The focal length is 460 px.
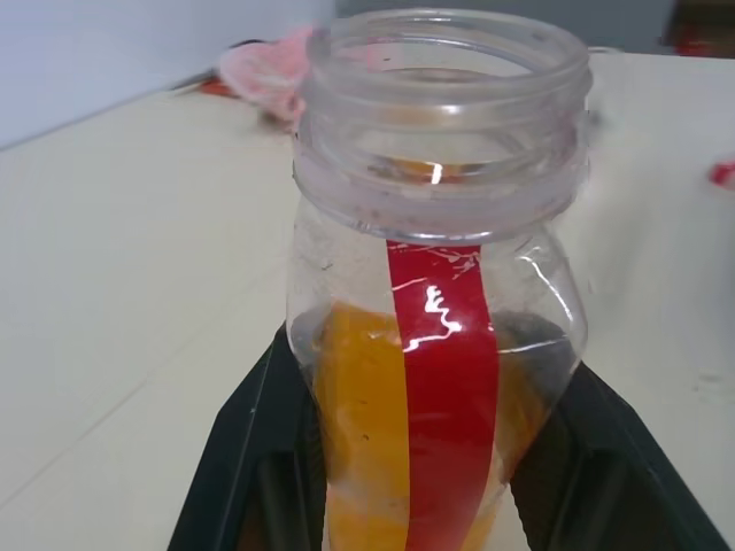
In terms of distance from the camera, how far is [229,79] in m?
0.57

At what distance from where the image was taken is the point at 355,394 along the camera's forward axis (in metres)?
0.06

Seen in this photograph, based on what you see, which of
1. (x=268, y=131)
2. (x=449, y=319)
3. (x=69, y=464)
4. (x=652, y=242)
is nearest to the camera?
(x=449, y=319)

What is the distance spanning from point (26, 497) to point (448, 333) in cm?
21.8

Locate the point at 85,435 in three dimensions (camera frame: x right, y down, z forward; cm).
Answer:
(-13.2, 7.6, 20.7)

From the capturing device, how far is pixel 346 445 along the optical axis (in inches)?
2.61

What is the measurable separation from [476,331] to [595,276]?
0.751 feet

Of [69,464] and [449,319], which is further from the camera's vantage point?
[69,464]

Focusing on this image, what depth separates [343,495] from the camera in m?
0.07

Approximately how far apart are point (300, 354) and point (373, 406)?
0.01 m

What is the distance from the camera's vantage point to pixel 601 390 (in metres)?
0.07

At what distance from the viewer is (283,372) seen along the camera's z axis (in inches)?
2.76

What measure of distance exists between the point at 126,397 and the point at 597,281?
25.6 cm

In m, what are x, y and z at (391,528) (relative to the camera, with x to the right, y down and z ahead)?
(0.003, 0.041, 0.073)

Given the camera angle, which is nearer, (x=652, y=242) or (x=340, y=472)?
(x=340, y=472)

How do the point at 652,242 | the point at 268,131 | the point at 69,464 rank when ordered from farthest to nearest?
the point at 268,131 > the point at 652,242 > the point at 69,464

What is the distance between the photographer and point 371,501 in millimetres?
70

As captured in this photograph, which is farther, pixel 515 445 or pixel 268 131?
pixel 268 131

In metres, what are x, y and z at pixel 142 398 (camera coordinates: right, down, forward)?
(-0.112, 0.062, 0.220)

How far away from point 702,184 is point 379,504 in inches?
14.52

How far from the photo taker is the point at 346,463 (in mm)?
68

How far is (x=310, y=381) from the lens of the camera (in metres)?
0.07

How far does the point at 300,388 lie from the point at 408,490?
2.2 centimetres
